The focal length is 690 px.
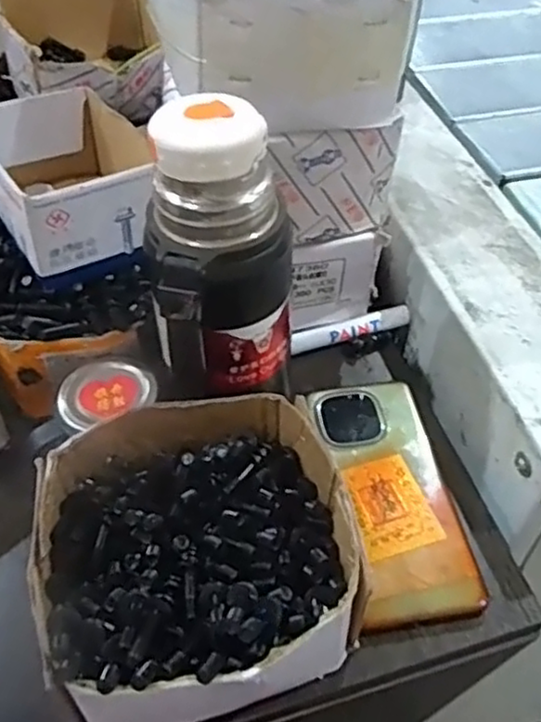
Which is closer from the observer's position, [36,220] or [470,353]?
[36,220]

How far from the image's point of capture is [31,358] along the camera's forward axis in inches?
17.56

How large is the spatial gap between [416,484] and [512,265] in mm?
179

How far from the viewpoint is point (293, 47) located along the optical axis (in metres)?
0.37

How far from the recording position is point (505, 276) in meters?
0.48

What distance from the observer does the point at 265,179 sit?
32.4 cm

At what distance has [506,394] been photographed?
1.362 feet

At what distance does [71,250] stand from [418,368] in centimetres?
27.1

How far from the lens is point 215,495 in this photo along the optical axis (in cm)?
37.7

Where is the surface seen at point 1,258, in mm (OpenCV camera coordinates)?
(-181, -69, 467)

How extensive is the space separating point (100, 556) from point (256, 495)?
0.279 ft

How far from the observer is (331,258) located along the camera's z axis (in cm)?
47.4

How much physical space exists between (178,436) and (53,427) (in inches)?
3.17

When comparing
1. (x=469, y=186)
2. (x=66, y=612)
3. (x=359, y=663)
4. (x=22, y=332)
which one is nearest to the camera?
(x=66, y=612)

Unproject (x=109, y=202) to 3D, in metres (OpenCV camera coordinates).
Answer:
(-0.096, -0.095, 0.413)

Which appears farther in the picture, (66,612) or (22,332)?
(22,332)

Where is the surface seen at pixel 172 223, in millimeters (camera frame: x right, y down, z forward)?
(-48, -67, 336)

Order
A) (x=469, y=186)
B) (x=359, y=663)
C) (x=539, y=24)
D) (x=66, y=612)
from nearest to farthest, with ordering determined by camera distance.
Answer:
(x=66, y=612) < (x=359, y=663) < (x=469, y=186) < (x=539, y=24)

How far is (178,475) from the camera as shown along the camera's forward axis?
37.8 centimetres

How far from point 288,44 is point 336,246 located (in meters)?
0.14

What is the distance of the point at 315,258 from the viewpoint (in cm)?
47.1

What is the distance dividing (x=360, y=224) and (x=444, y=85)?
11.77 inches

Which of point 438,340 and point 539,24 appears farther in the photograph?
point 539,24
